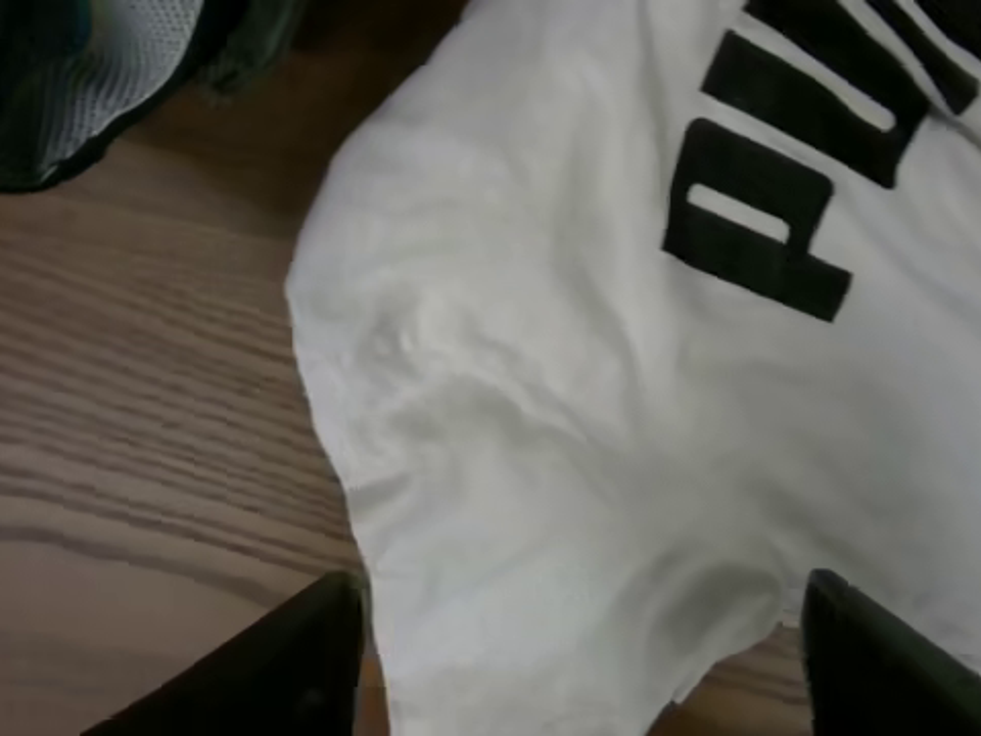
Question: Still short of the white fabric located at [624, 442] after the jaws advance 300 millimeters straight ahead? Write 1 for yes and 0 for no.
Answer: 0

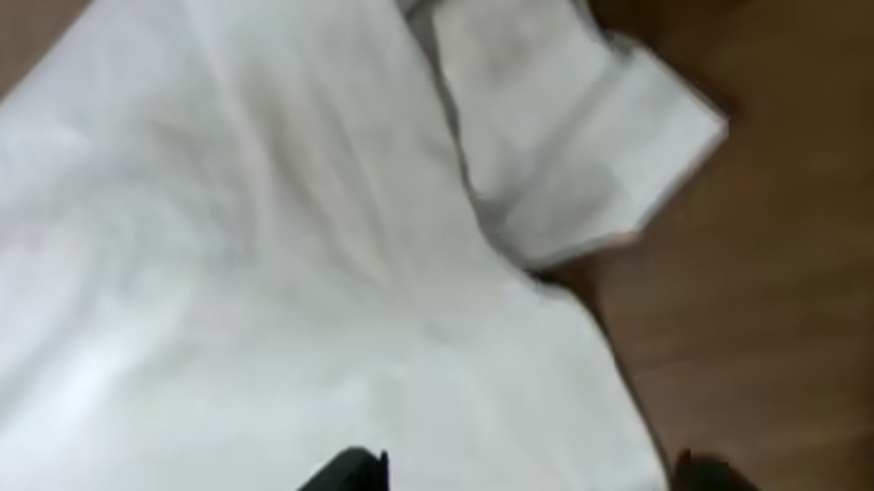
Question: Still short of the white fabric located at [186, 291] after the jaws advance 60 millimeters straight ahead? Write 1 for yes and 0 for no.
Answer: 1

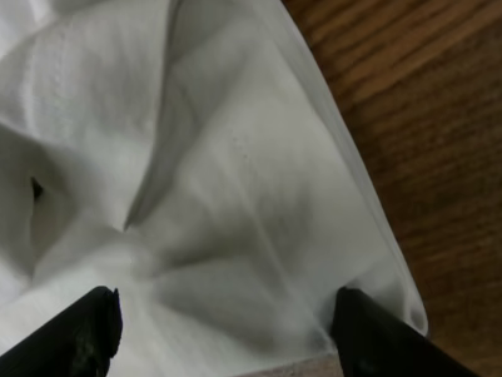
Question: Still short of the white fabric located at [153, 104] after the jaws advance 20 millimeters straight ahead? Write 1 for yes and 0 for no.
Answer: 1

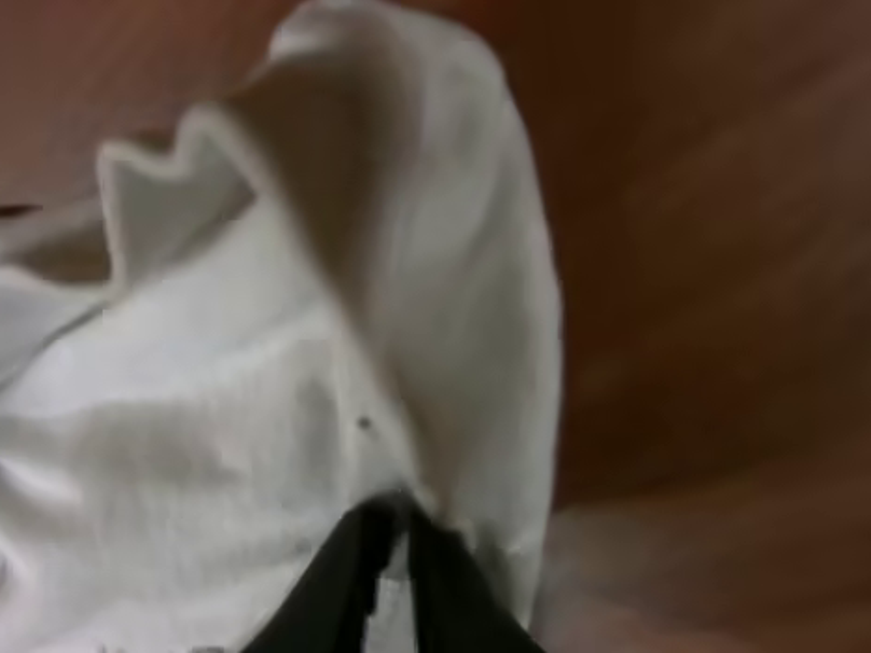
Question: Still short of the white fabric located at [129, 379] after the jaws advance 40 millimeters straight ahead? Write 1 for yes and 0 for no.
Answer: 0

